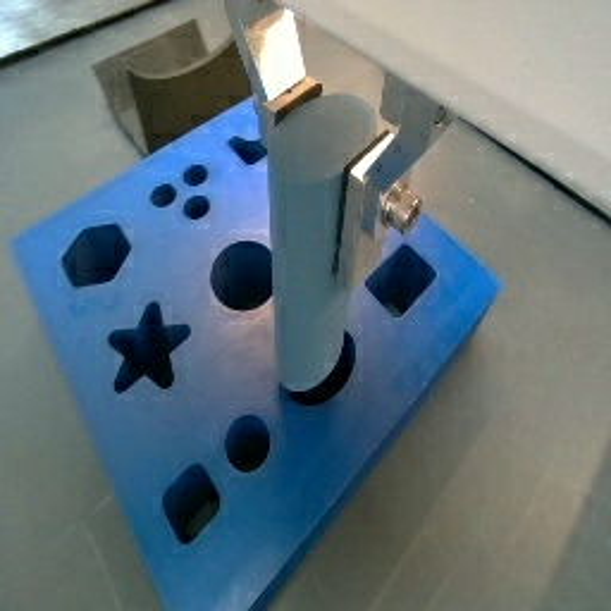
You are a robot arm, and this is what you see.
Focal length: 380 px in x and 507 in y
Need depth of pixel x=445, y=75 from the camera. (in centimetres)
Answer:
6.9cm
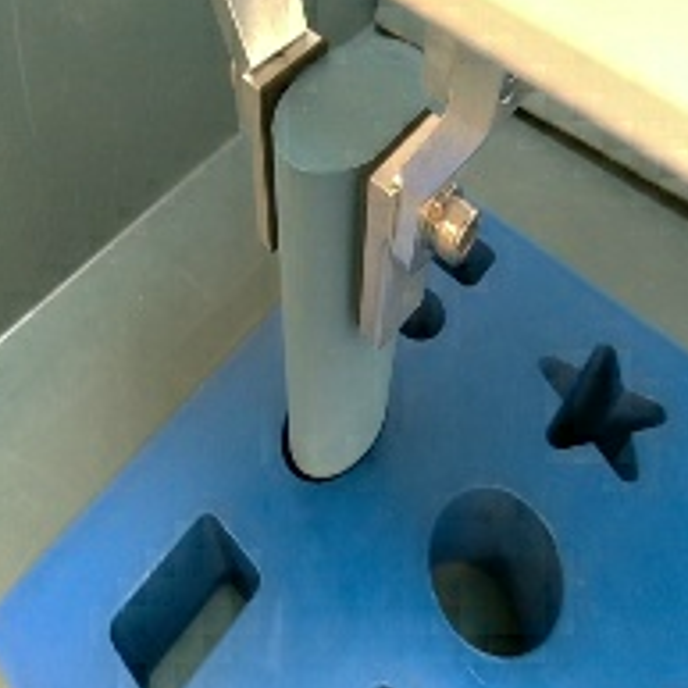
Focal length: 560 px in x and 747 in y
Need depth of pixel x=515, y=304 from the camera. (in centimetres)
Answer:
23.2cm
